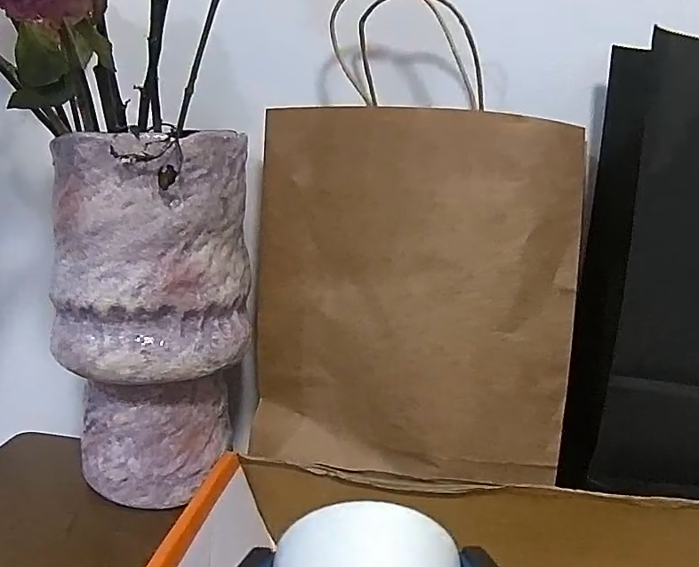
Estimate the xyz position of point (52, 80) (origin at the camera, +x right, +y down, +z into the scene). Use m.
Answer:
(-0.176, -0.128, 0.359)

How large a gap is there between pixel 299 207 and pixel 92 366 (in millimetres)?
163

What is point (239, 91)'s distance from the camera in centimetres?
46.2

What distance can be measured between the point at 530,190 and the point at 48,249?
0.371m

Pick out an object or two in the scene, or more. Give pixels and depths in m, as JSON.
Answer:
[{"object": "open cardboard box", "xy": [550, 517], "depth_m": 0.332}]

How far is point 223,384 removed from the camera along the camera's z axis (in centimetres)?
43.8

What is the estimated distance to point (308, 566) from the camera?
122 millimetres

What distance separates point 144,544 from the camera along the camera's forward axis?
1.205ft

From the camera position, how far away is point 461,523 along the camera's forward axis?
0.339m

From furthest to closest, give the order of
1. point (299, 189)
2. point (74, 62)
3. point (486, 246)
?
point (299, 189) → point (486, 246) → point (74, 62)

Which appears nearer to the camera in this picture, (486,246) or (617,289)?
(617,289)

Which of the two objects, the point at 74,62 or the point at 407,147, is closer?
the point at 74,62

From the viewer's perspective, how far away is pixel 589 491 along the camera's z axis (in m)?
0.327

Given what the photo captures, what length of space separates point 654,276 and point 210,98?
0.322m

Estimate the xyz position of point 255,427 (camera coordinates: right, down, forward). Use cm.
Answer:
(-6.4, 9.7, 44.2)

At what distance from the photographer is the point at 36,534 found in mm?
363

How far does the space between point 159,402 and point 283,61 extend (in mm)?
248

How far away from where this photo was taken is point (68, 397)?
20.63 inches
